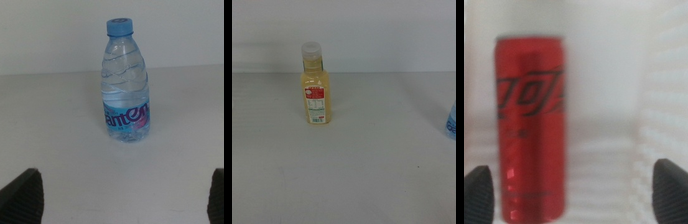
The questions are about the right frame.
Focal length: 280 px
The side offset from the fingertips to the red can located at [530, 124] works out to 0.03 m to the left.
Projected onto the approach axis, the distance from the fingertips to the red can located at [530, 124] comes to 0.08 m.
